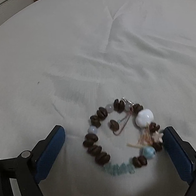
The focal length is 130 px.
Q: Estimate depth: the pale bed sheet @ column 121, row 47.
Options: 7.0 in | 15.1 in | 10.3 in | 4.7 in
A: 7.0 in
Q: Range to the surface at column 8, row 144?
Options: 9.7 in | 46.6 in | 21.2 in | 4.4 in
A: 4.4 in
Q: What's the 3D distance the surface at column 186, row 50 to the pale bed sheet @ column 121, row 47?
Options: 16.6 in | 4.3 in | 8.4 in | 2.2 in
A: 4.3 in
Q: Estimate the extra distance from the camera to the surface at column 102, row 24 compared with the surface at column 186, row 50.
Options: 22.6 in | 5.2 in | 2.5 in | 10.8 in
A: 2.5 in
